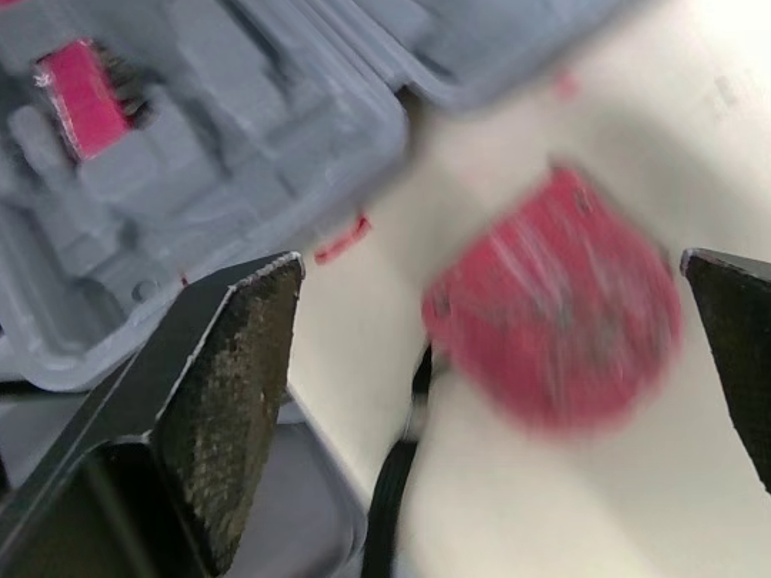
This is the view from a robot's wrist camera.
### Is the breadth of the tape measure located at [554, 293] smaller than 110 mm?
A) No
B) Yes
B

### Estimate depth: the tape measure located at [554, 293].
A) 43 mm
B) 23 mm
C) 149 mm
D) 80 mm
C

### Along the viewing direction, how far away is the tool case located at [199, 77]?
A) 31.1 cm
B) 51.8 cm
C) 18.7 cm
C

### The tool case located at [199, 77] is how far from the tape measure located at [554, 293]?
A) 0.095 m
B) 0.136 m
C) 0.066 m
B

